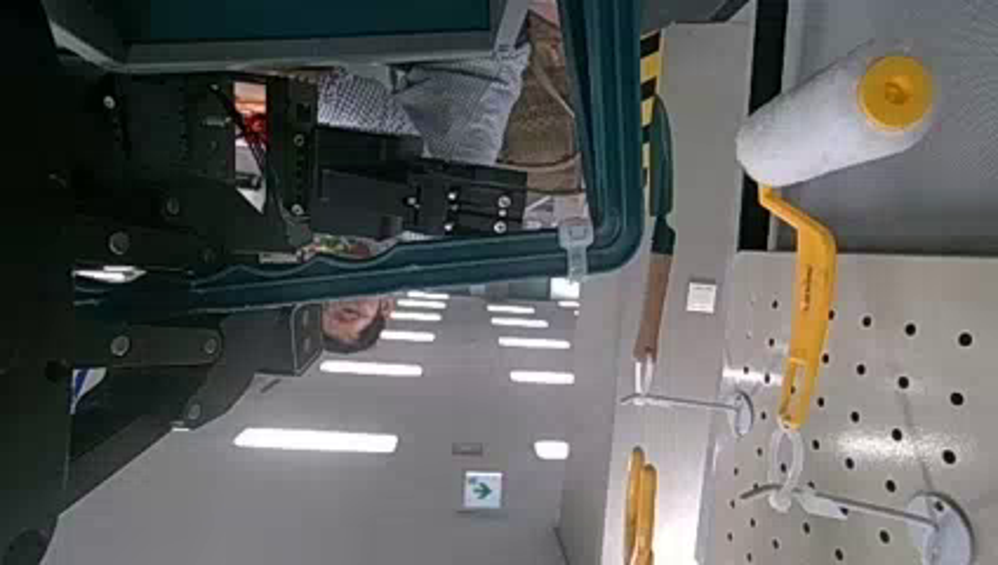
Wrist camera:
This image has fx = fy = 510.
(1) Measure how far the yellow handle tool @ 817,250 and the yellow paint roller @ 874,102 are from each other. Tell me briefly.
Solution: The distance is about 6.8 centimetres.
